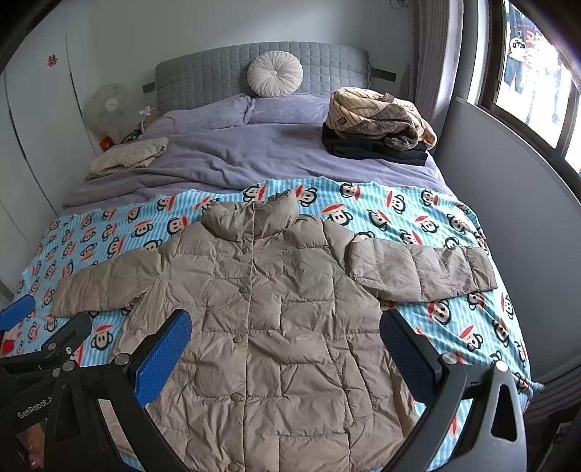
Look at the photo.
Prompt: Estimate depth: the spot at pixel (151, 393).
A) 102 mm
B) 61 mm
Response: B

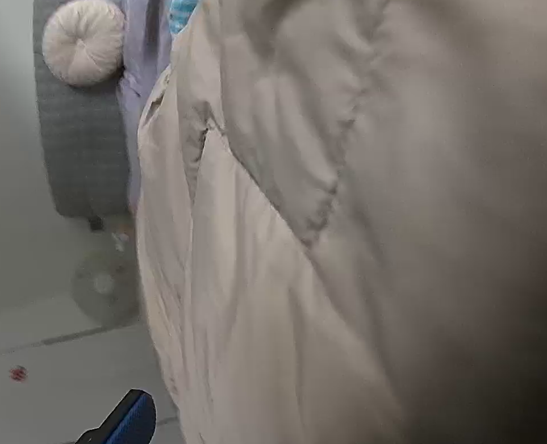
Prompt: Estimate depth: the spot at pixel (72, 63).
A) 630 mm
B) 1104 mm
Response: B

